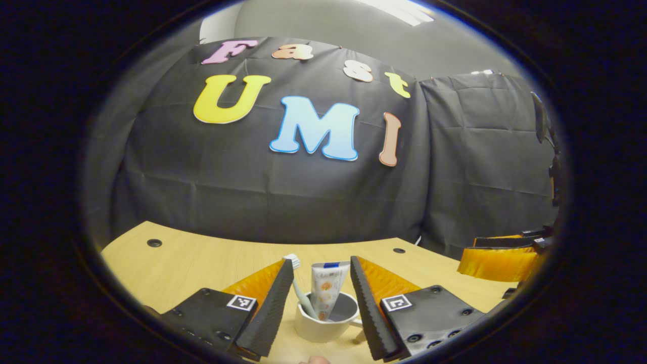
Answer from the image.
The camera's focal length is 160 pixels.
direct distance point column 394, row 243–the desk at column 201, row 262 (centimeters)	80.1
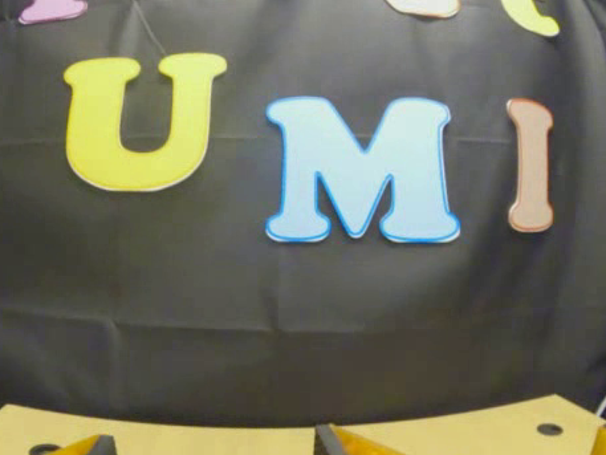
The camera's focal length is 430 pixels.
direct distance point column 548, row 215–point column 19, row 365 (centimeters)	124.3
